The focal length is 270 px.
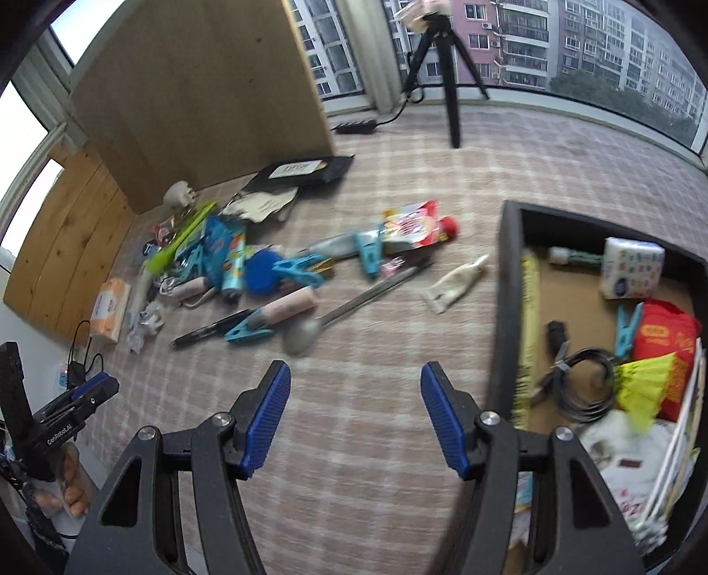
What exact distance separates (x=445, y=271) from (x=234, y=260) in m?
0.229

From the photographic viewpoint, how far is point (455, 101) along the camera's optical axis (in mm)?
265

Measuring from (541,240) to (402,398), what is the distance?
0.196m

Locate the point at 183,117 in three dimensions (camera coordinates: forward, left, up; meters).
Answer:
(0.310, 0.281, 0.292)

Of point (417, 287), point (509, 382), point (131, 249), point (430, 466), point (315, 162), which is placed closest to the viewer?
point (509, 382)

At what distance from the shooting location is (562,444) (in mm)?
55

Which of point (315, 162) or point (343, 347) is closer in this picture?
point (343, 347)

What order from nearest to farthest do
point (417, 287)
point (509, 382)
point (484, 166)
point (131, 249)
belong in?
point (509, 382), point (417, 287), point (484, 166), point (131, 249)

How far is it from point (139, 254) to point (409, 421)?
51.5cm

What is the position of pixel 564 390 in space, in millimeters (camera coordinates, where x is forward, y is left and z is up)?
(150, -157, -71)

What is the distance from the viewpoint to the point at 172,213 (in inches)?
15.72

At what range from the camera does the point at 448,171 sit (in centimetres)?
29.3

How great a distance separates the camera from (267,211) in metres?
0.302

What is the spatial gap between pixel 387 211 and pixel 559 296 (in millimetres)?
193

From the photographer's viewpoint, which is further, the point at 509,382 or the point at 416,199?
the point at 416,199

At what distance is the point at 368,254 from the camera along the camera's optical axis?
25.4 centimetres

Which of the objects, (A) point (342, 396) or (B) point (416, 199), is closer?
(A) point (342, 396)

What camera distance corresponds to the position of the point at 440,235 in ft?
0.806

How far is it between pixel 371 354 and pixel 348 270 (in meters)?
0.088

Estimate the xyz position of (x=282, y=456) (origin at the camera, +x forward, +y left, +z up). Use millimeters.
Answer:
(209, 65, -145)

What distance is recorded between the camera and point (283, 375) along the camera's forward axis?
107 mm

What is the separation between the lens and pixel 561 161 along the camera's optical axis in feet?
0.849

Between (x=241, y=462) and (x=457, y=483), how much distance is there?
183 mm
